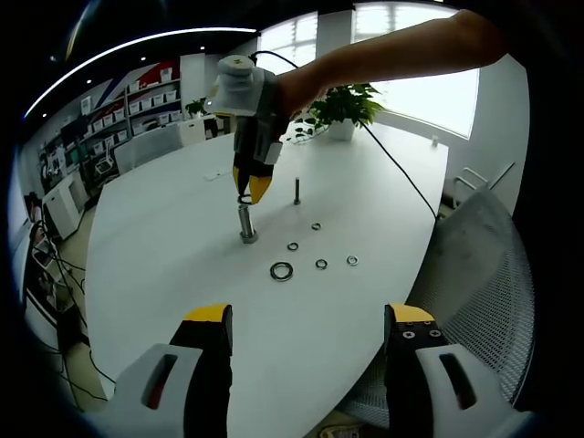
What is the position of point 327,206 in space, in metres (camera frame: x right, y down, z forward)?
(0.052, -0.037, 0.421)

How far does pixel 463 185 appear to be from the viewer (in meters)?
1.22

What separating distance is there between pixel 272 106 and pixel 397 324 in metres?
0.25

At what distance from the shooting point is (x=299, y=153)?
717 millimetres

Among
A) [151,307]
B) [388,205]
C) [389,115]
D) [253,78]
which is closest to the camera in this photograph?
[253,78]

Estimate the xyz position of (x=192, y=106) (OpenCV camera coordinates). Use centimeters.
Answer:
(-169.9, -180.9, 221.8)

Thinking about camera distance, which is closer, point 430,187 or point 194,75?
point 430,187

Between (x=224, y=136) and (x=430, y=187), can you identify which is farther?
(x=224, y=136)

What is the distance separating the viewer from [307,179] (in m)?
0.53

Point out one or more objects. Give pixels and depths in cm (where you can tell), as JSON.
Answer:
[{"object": "small bolt", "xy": [297, 190], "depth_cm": 40.8}, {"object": "loose large washer", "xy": [281, 269], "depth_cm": 28.1}, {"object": "large bolt", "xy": [246, 224], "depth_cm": 30.7}, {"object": "table", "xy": [164, 228], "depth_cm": 34.0}, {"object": "held washer", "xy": [245, 199]}]

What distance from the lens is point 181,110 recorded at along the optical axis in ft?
10.34

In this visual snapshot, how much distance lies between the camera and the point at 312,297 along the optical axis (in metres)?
0.24

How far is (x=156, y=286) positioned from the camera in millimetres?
229

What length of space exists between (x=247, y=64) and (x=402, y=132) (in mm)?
1833

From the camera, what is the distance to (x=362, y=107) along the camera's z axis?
2.633 feet

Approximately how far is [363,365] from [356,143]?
97.4 cm

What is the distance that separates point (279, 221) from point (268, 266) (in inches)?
4.49

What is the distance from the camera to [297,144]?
2.720 feet
